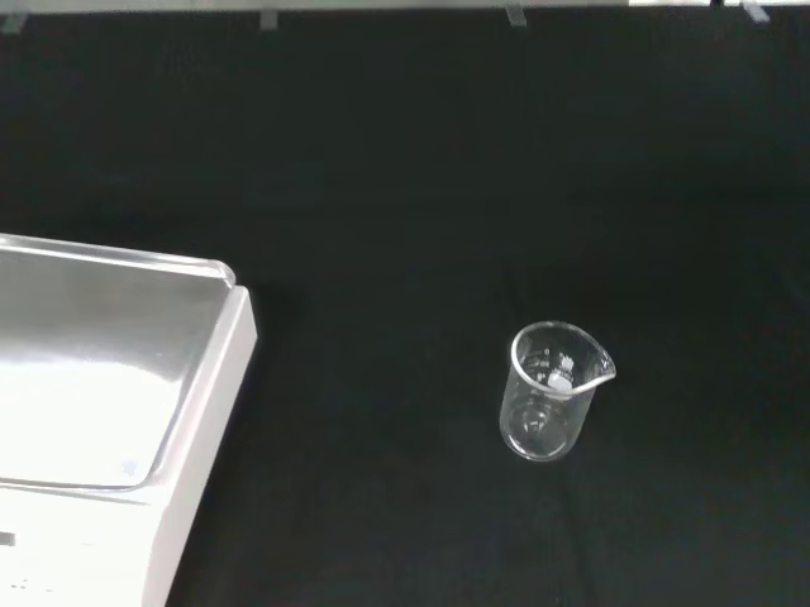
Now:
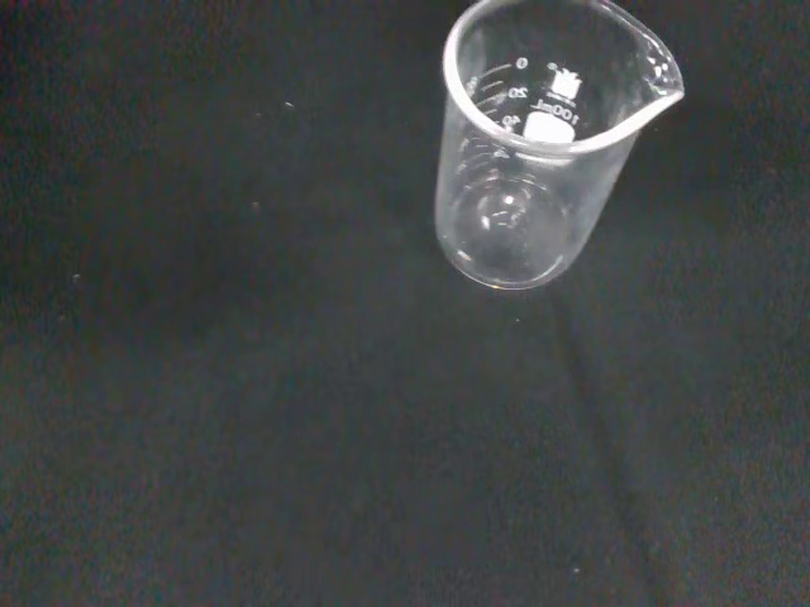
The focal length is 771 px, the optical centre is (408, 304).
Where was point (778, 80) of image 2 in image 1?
[690, 367]
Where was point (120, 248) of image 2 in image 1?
[341, 420]
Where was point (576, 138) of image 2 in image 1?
[572, 387]
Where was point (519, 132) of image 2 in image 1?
[544, 382]
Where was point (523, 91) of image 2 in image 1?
[547, 364]
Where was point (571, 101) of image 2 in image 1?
[570, 371]
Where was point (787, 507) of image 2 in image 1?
[672, 586]
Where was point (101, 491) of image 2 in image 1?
[329, 535]
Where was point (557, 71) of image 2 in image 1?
[563, 356]
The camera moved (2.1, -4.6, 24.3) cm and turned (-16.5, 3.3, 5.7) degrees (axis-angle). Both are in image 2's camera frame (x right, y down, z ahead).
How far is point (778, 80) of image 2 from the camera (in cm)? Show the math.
Match in image 1: (690, 367)
Lens distortion: small
With the camera's turn undone = (690, 367) rotated by (16.5, -3.3, -5.7) degrees = (640, 117)
Disparity in x = 640 − 778 = -138 px
Pixels from centre = 640 − 408 = 232 px
Depth = (focal length × move right − pixels from centre × move ahead) / disparity = (771 × 2.1 − 232 × 24.3) / (-138) = (1619.1 − 5637.6) / (-138) = -4018.5 / (-138) = 29.1 cm
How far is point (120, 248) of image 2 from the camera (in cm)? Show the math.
Match in image 1: (341, 420)
Lens distortion: small
With the camera's turn undone = (341, 420) rotated by (16.5, -3.3, -5.7) degrees = (297, 205)
Disparity in x = 297 − 120 = 177 px
Pixels from centre = 297 − 408 = -111 px
Depth = (focal length × move right − pixels from centre × move ahead) / disparity = (771 × 2.1 − (-111) × 24.3) / 177 = (1619.1 − (-2697.3)) / 177 = 4316.4 / 177 = 24.4 cm
